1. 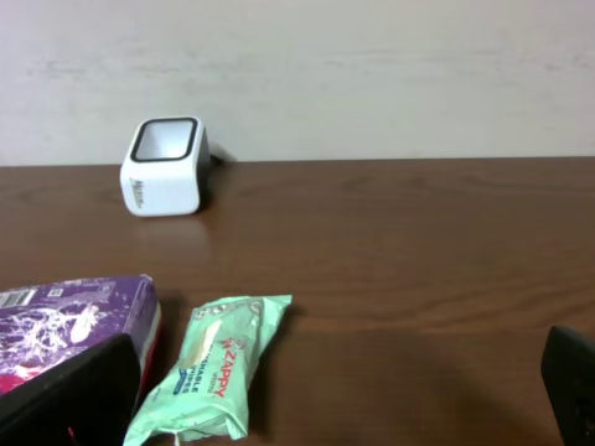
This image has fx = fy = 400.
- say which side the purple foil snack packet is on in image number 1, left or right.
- Left
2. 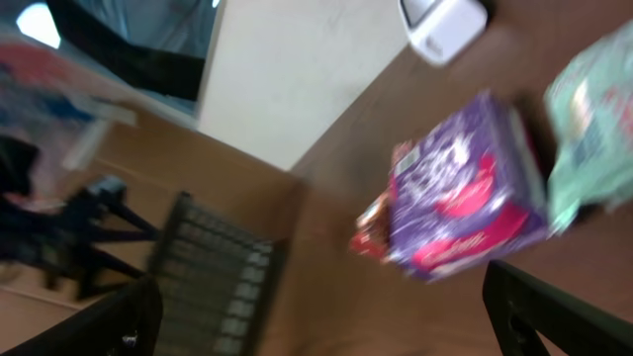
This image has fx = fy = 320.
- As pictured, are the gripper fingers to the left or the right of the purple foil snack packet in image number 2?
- Left
